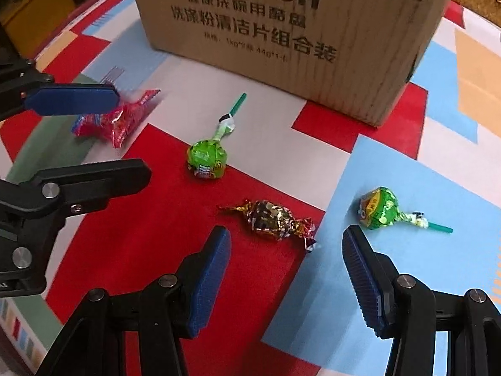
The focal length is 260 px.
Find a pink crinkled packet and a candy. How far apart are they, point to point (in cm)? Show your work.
Pink crinkled packet: at (116, 124), depth ≈ 15.6 cm
Candy: at (271, 217), depth ≈ 14.0 cm
Offset across the image ≈ 12.7 cm
Depth offset = 15.6 − 14.0 = 1.6 cm
Straight-line distance = √(offset across the image² + depth offset²) = √(12.7² + 1.6²) = 12.8 cm
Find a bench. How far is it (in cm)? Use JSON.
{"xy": [491, 140], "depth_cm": 19.4}
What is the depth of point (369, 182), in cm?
16.9
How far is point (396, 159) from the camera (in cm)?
17.8
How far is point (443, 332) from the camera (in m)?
0.121
